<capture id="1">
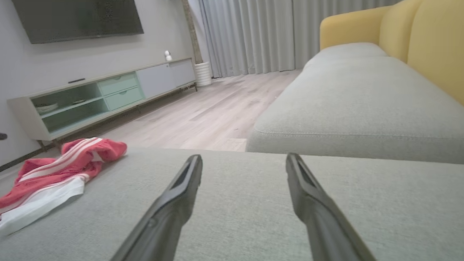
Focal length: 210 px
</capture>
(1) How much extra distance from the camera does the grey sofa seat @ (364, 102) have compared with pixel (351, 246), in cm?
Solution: 49.4 centimeters
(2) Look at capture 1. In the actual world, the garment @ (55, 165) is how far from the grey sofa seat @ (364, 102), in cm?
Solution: 72.8 centimeters
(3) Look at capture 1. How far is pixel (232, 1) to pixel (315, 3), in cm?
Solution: 136.5 centimeters
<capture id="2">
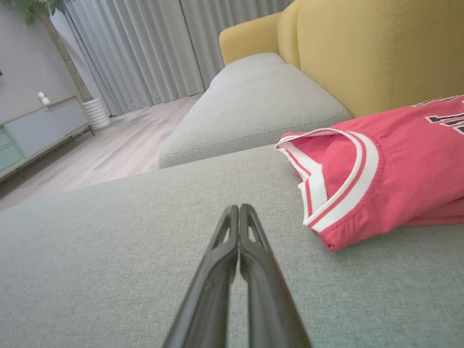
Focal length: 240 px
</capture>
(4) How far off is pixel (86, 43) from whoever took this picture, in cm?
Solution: 357.2 centimeters
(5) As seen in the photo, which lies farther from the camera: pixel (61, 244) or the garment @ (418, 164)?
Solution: pixel (61, 244)
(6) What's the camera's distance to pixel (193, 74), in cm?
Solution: 369.3 centimeters
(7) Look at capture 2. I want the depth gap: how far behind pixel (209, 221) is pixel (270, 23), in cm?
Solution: 224.3 centimeters
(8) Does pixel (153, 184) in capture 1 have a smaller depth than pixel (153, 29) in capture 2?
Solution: yes
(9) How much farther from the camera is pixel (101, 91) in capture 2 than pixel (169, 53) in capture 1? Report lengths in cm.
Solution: 62.1 centimeters
